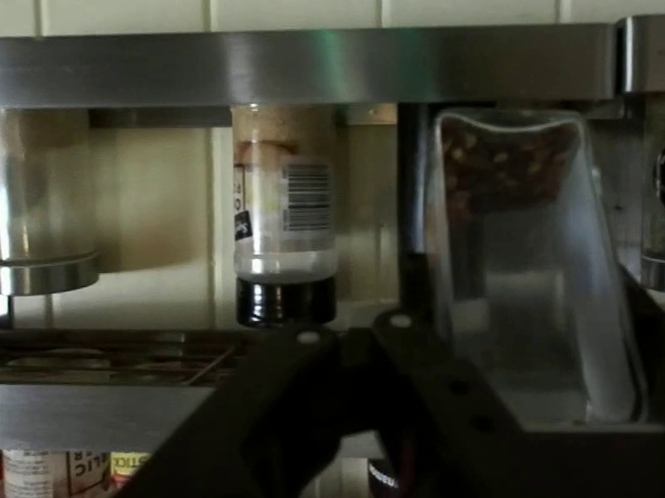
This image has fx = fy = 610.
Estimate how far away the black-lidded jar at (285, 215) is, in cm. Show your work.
Physical size ≈ 4.0 cm
Opposite edges: (233, 217), (333, 215)
Size in the image = √((333 - 233)² + (217 - 215)²) = 100 px
Distance from the camera = focal length × physical size / size in the image = 610 × 4.0 / 100 = 24.4 cm
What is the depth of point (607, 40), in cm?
20.0
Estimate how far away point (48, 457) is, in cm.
24.9
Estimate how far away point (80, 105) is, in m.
0.214
